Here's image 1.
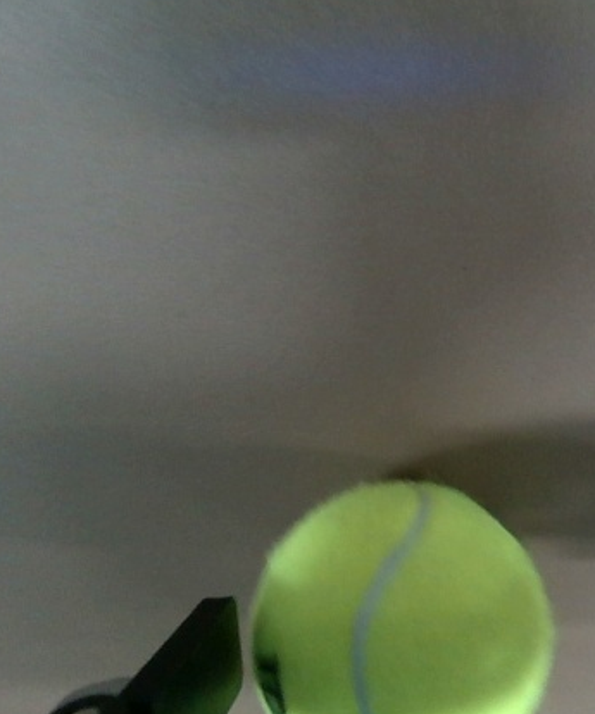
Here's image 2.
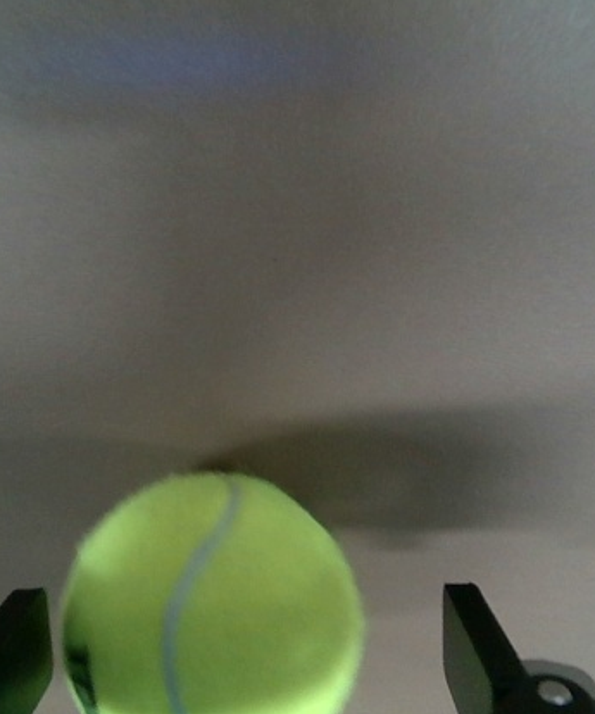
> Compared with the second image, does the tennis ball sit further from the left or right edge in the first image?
left
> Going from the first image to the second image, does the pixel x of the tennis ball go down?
yes
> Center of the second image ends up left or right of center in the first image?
right
